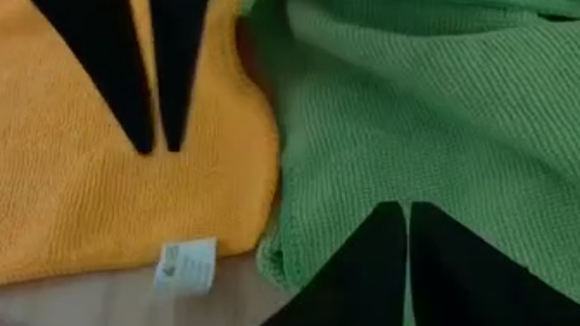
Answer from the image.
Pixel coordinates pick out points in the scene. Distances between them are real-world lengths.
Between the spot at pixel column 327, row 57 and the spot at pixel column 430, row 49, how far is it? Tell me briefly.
Best guess: 4.4 centimeters.
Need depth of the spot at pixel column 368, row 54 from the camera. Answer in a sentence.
I'd say 18.8 centimeters.
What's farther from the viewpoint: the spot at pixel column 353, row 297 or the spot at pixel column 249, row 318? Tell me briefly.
The spot at pixel column 249, row 318, by depth.
